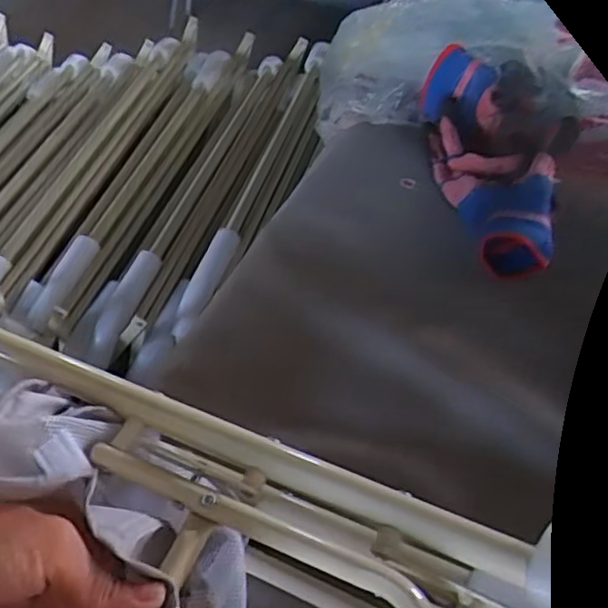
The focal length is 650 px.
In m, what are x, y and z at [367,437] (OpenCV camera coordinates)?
(0.042, 0.089, 0.431)

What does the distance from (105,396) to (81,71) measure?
1173 millimetres

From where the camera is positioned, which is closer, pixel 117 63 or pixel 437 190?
pixel 437 190

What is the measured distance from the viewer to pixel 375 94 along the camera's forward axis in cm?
73.5

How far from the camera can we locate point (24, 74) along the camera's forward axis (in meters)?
1.379

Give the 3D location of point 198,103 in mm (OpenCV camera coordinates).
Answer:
(-190, -360, 1168)

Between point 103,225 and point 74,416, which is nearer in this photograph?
point 74,416

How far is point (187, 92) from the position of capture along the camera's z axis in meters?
1.206

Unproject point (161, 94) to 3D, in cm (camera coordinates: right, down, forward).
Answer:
(-27.4, -40.2, 124.5)

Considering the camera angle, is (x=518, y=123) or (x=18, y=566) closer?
(x=18, y=566)

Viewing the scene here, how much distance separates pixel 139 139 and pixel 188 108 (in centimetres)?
11.4

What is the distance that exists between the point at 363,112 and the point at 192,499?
1.750 ft

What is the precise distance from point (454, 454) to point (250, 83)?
3.261 feet

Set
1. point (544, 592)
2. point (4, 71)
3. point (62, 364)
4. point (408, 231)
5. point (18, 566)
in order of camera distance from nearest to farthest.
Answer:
point (18, 566), point (544, 592), point (62, 364), point (408, 231), point (4, 71)

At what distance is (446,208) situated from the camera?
54.0cm

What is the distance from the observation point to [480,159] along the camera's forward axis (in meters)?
0.540

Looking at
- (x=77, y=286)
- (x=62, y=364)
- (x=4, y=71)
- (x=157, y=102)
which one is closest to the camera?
(x=62, y=364)

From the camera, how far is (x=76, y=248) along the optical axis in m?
0.947

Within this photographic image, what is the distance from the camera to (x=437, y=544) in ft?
0.988

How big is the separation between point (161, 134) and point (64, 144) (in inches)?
9.72

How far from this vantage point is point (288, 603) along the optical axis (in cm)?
37.2

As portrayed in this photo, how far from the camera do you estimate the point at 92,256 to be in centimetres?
94.6

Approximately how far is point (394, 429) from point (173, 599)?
7.78 inches
